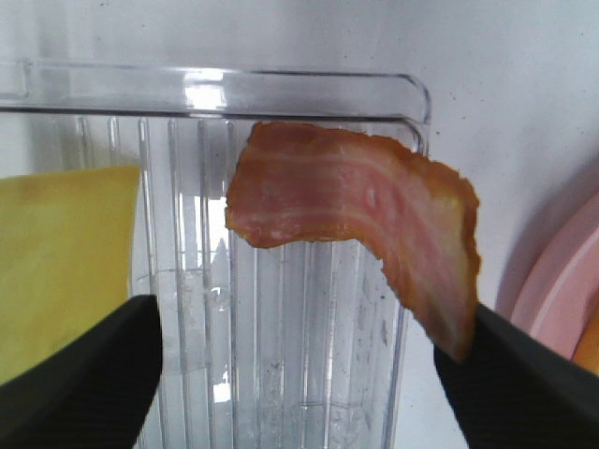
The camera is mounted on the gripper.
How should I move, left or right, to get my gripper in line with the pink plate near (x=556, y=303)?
Right.
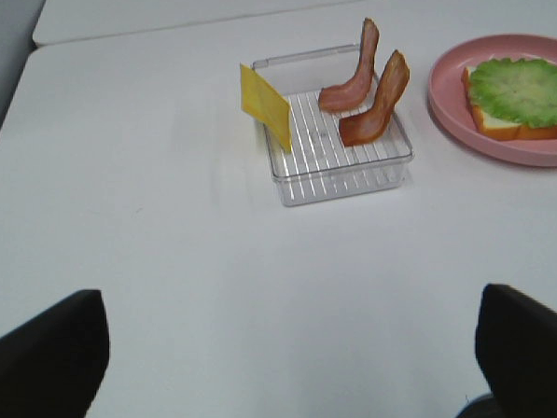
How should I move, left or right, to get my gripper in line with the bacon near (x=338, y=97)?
Right.
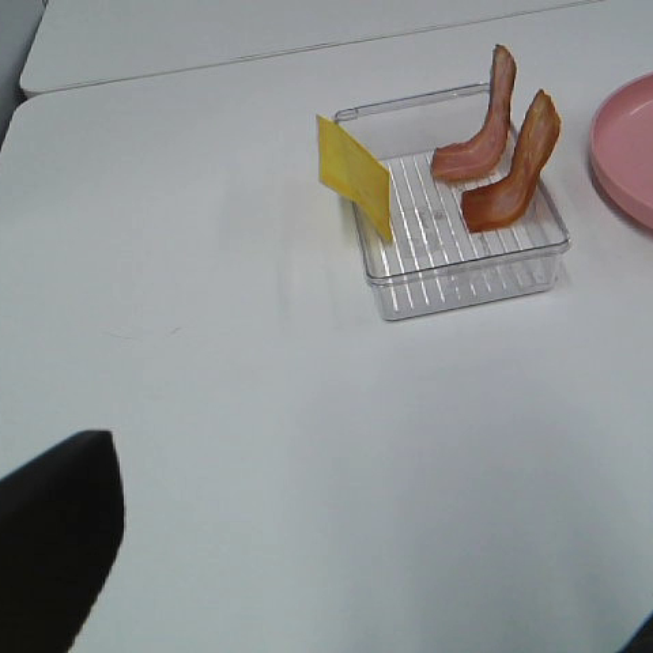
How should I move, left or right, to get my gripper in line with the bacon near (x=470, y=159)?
Right.
